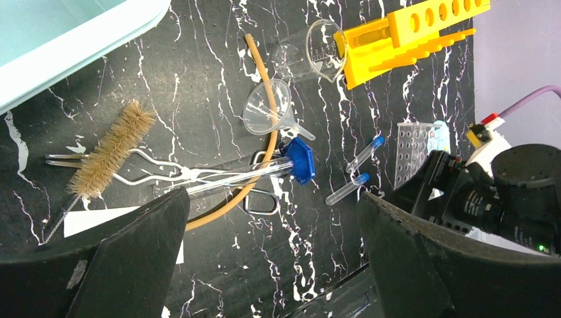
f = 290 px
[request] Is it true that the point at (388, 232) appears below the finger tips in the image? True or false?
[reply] true
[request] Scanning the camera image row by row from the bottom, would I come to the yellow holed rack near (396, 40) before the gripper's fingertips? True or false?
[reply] false
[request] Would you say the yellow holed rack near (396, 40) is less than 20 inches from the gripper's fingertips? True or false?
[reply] true
